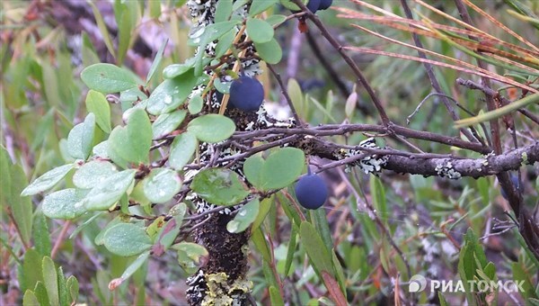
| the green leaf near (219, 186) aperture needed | 1.0 cm |
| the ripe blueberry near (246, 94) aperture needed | 1.0 cm |
